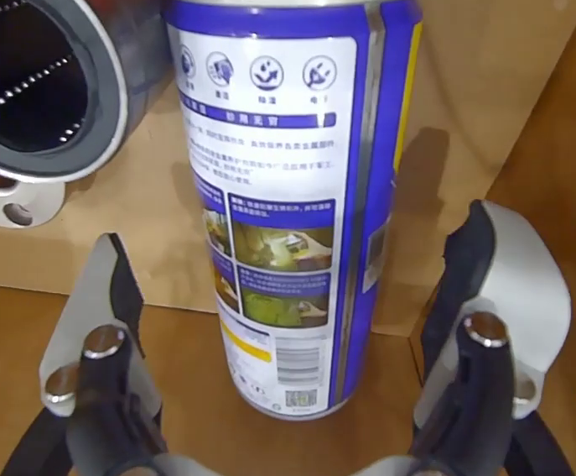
<question>Determine whether pixel (154, 374) or pixel (218, 207) is closer to the camera.</question>
<answer>pixel (218, 207)</answer>
<question>Pixel (317, 244) is less than 2 in from camera, true?</question>
<answer>no</answer>
<question>Looking at this photo, would you say pixel (348, 19) is nearer to the camera than pixel (561, 38)?</question>
<answer>yes</answer>
<question>At what distance from the camera does pixel (133, 239) appear? Roughly is fine.</question>
<answer>around 8 in</answer>
<question>Can you measure pixel (561, 38) to pixel (348, 19)? Roughly is fine.</question>
<answer>around 4 in</answer>
<question>Range to pixel (522, 373)? Roughly is fine.</question>
<answer>around 3 in</answer>
<question>Can you measure pixel (154, 374) to pixel (133, 239)? Roughly is fine.</question>
<answer>around 3 in</answer>
